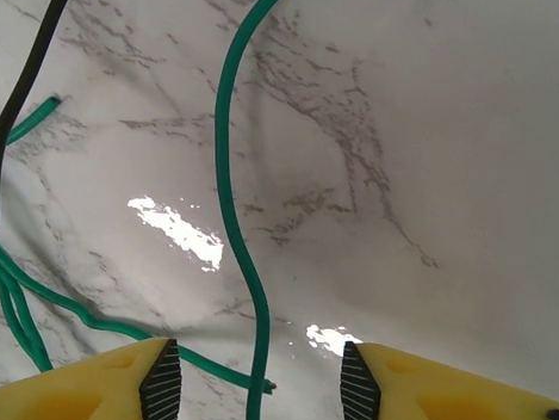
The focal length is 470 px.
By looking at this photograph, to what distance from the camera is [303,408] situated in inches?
4.74

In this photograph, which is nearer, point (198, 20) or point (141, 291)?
point (198, 20)

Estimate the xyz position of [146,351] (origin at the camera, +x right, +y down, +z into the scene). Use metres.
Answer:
(-0.024, 0.025, 0.084)

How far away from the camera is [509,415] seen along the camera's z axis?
67 mm

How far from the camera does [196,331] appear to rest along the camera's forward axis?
0.122 m

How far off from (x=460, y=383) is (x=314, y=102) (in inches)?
2.36

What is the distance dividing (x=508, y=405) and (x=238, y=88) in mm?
77

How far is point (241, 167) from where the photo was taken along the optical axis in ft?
0.356

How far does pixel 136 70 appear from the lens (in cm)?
10.8

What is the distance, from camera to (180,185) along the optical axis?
11.3 cm

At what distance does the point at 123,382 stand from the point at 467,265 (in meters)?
0.072

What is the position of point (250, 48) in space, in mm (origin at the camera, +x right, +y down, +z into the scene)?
(-6, -35, 101)

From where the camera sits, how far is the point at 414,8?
92mm

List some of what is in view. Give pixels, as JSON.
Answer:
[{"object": "long green cable", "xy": [223, 131]}, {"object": "black cable", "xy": [25, 79]}]

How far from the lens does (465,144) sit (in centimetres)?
9.7

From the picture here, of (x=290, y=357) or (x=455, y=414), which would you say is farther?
(x=290, y=357)

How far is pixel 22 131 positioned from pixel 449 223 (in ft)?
0.350

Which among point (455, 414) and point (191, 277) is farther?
point (191, 277)
